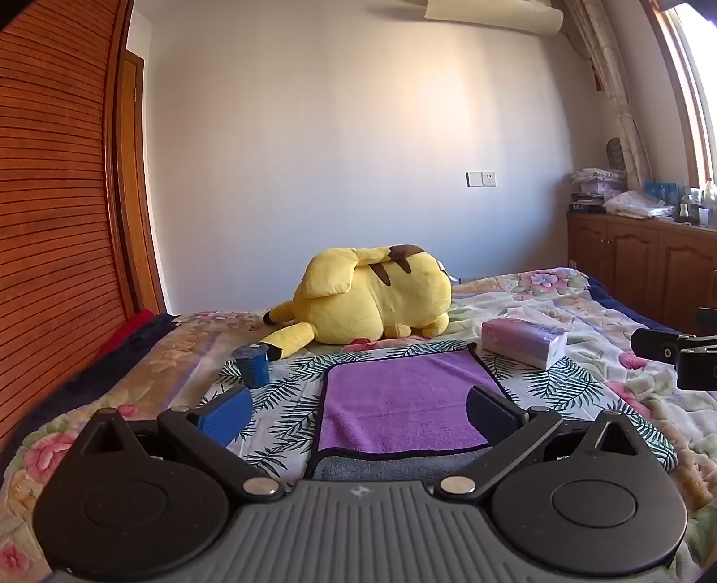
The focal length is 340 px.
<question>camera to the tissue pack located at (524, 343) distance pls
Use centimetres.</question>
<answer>55.2</answer>
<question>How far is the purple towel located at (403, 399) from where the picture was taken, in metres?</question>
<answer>0.496</answer>
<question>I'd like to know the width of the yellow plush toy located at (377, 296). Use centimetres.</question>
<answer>21.4</answer>
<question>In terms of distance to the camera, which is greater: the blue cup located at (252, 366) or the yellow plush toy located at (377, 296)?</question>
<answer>yellow plush toy</answer>
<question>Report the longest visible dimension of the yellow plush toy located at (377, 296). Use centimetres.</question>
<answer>38.7</answer>
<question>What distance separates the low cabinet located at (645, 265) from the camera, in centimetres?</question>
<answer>112.2</answer>
